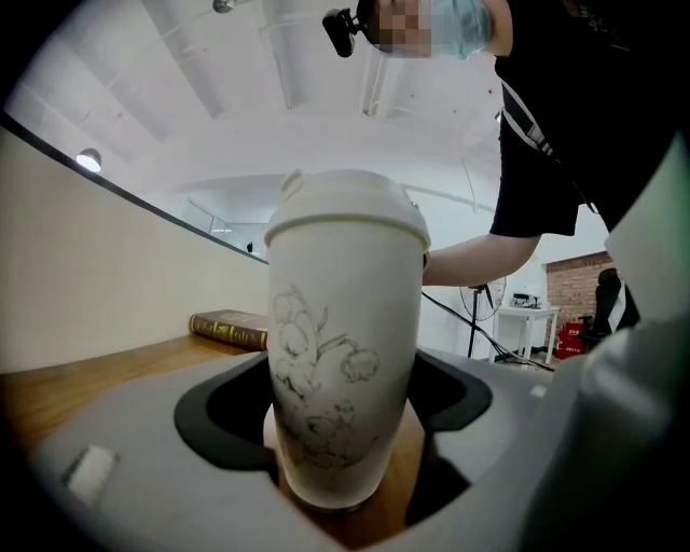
flower drawing position in the image ... (343,357)
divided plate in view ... no
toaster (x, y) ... no toaster in view
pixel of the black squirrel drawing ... can't see any black squirrel drawing
pixel of the lid ... (347,210)
